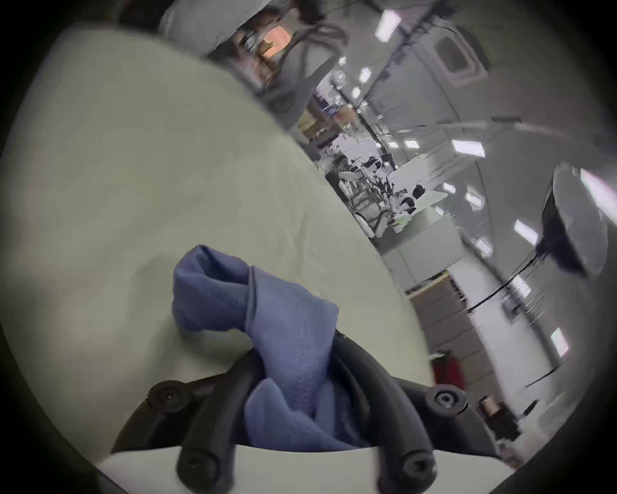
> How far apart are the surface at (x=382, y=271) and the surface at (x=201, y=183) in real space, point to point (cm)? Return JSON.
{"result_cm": 85.9}
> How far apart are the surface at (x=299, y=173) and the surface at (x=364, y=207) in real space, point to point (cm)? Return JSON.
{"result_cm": 357.0}
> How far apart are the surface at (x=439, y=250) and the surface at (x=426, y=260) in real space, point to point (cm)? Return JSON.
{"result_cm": 31.8}
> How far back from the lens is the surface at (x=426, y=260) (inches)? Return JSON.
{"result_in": 118.2}
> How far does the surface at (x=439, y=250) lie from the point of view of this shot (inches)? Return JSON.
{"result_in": 113.0}
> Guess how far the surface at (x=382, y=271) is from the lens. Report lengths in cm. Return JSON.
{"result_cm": 85.6}
